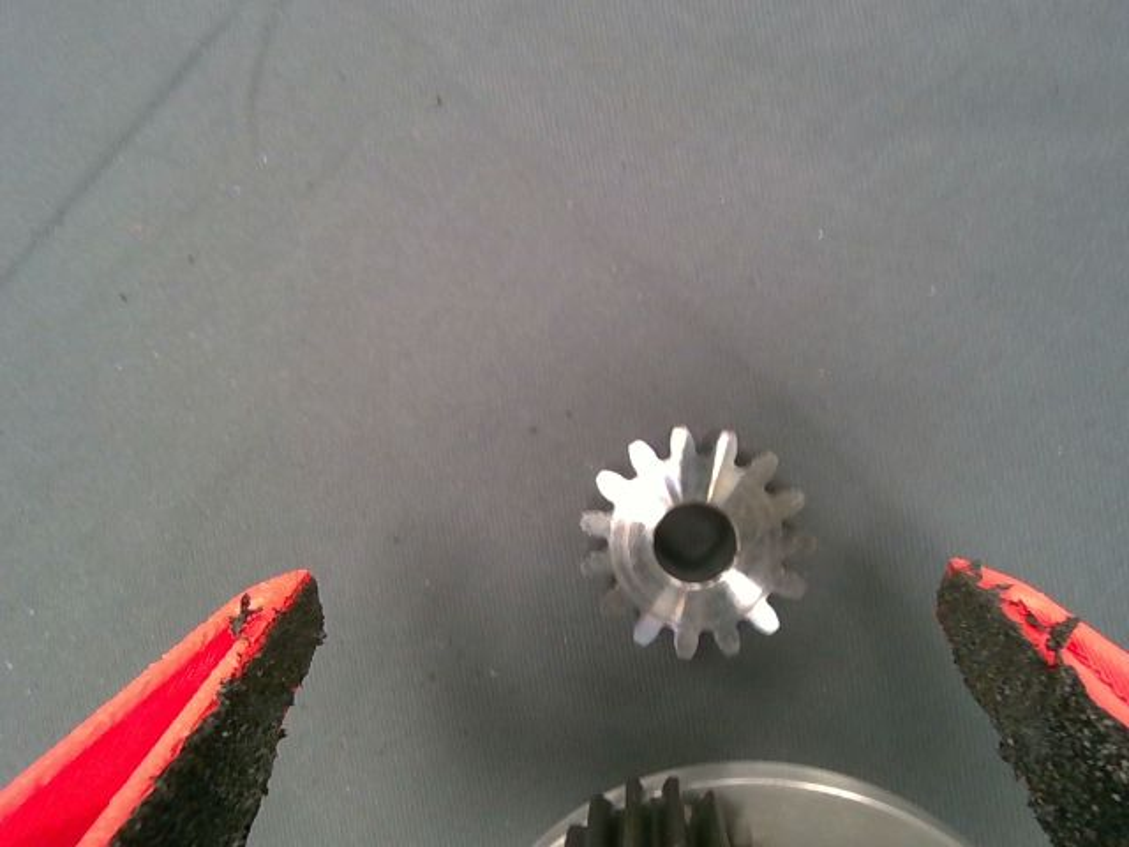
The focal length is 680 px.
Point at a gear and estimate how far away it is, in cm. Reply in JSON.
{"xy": [699, 539], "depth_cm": 12.5}
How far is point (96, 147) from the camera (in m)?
0.147
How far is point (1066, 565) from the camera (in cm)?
13.6
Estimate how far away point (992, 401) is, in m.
0.137
